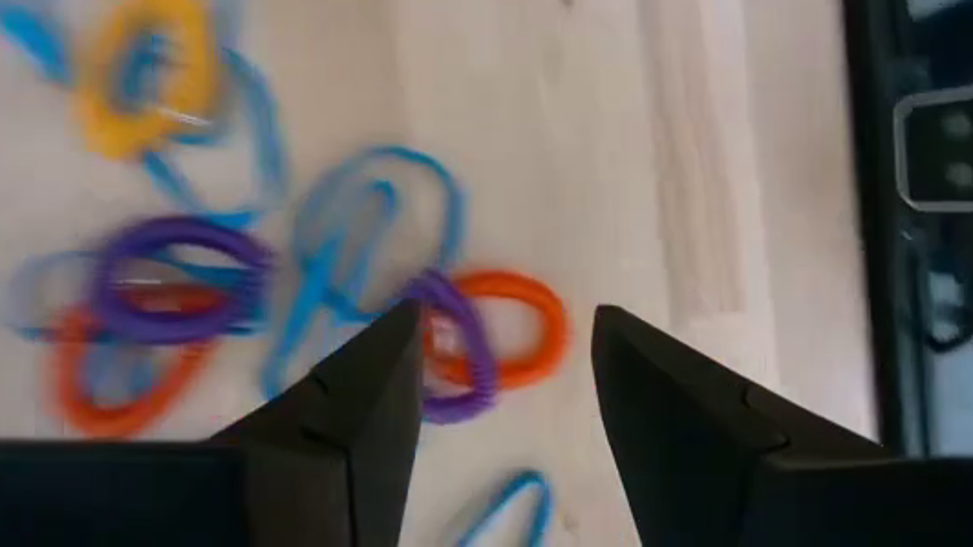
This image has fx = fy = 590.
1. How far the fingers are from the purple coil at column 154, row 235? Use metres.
0.127 m
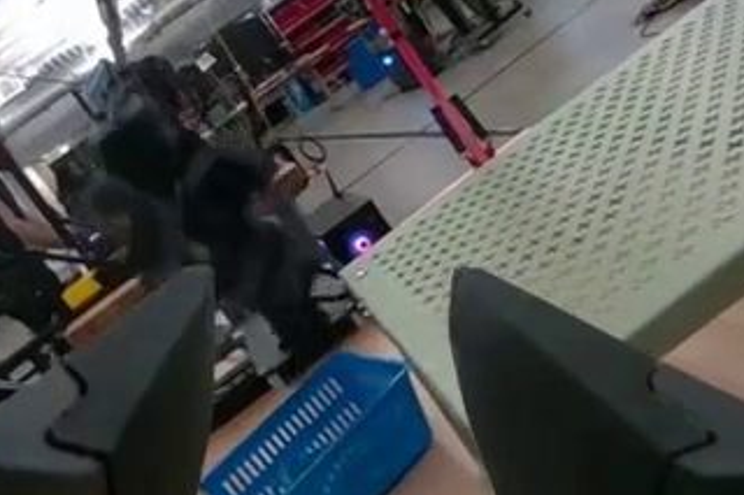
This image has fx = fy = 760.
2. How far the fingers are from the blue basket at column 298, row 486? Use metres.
0.401 m
